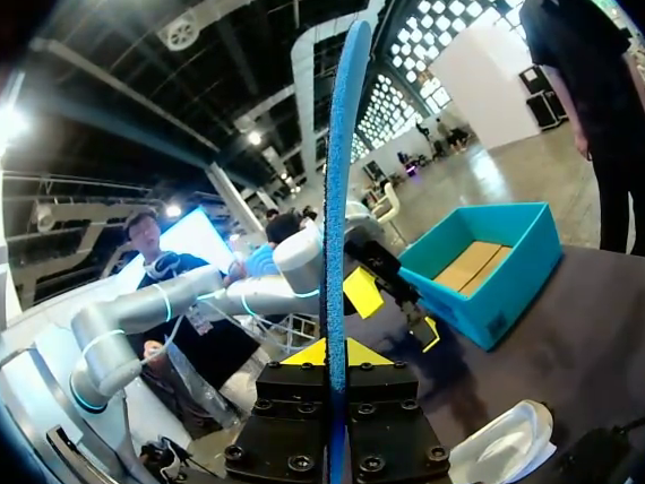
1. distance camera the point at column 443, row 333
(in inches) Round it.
The depth is 19 inches.
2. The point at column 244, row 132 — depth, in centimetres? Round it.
Approximately 663 centimetres.
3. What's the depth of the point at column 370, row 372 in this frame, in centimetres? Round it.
Somewhere near 8 centimetres.
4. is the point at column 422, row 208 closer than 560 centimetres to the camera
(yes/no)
yes
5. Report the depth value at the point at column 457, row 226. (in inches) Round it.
The point at column 457, row 226 sits about 27 inches away.
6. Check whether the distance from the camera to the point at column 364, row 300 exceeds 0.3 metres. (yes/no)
no
